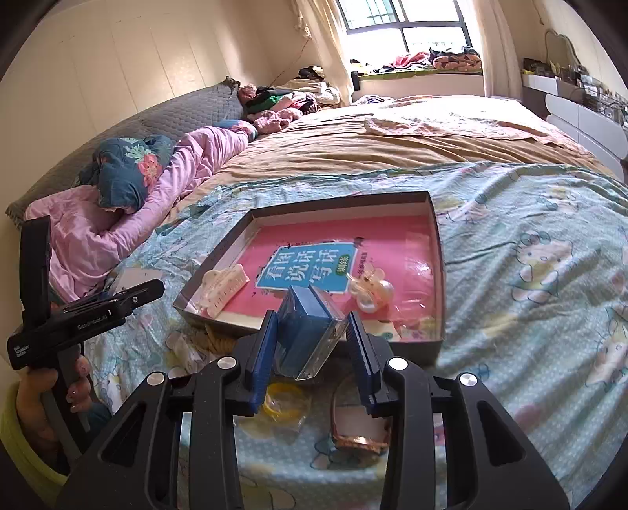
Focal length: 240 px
Prompt: Find a pearly clip. Give the pixel, then the depth in centimeters. It may not be in the frame, in which case answer unknown.
Response: (371, 290), 22 centimeters

Prompt: Where in the image can you see a small blue box? It may not be in the frame, in which case answer unknown.
Response: (308, 326)

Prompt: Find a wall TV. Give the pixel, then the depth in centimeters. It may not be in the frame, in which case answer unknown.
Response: unknown

